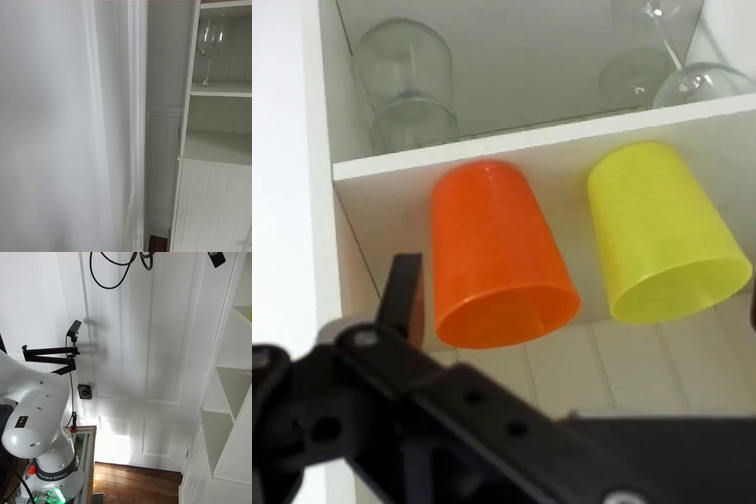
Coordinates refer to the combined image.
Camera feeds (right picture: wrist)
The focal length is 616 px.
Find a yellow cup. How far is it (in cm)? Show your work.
Pixel: (662, 227)
Endpoints: (643, 141), (687, 316)
Size in pixels = √((687 - 643)² + (316 - 141)²) = 180 px
Actual size ≈ 10.3 cm
Depth = focal length · actual size / size in pixels = 616 · 10.3 / 180 = 35.2 cm
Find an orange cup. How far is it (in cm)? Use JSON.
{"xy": [491, 252], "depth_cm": 30.9}
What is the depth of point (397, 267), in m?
0.148
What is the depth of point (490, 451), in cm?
8.0
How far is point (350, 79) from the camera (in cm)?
52.7
